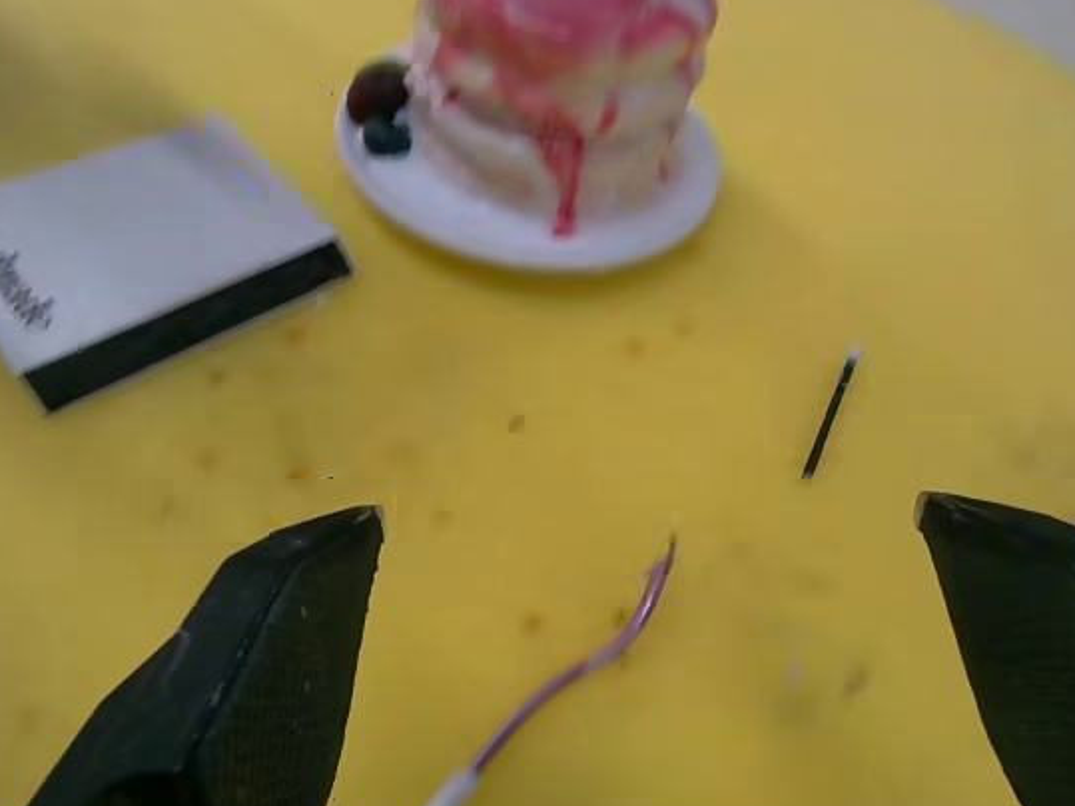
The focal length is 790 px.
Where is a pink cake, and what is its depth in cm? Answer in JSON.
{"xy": [555, 76], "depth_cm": 19.5}
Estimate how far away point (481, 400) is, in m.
0.20
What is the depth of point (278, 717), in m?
0.07
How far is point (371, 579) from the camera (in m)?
0.10
